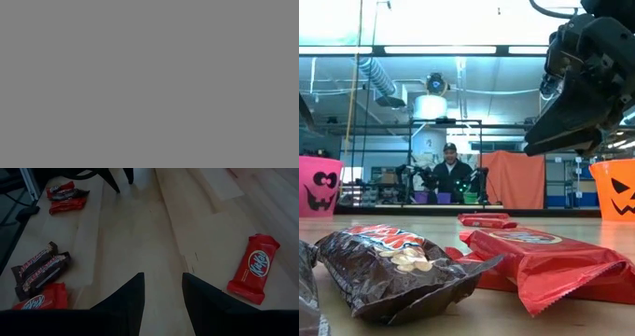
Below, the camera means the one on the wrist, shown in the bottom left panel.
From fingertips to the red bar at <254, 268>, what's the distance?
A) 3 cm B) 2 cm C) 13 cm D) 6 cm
C
